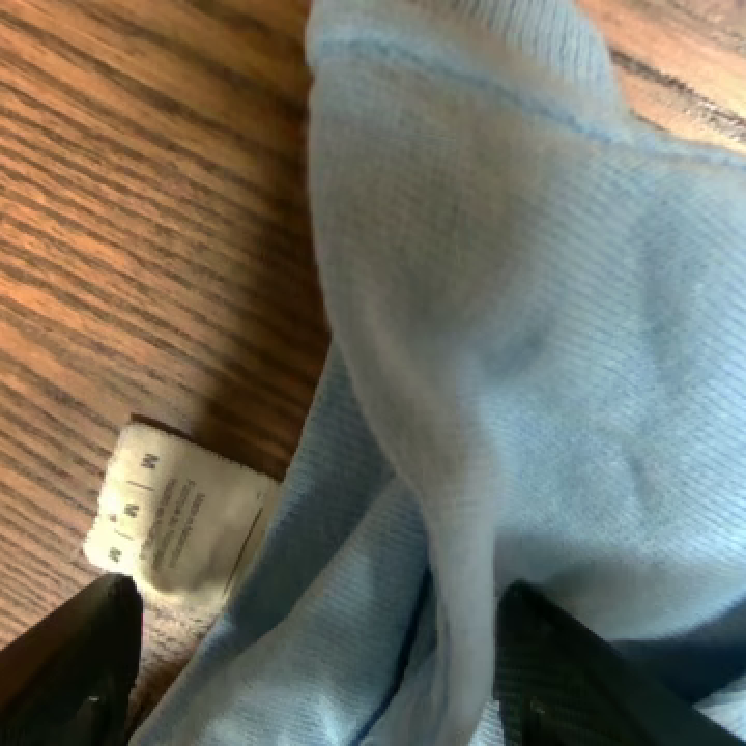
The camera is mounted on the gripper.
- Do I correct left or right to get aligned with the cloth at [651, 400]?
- For the cloth at [651, 400], it's right.
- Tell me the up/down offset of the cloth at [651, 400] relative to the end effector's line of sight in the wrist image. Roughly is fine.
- You need 4 cm up.
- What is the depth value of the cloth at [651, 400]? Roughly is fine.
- I'd say 8 cm.
